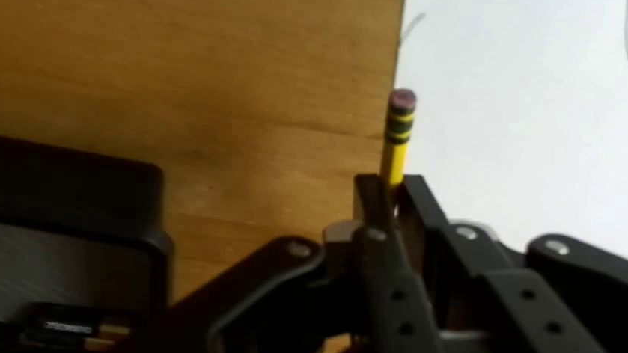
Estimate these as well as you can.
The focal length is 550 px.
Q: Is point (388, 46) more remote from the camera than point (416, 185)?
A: yes
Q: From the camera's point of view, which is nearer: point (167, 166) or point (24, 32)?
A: point (24, 32)
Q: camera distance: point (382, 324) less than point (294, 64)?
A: yes
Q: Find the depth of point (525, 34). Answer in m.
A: 0.183 meters
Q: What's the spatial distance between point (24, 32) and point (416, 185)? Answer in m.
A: 0.144 meters
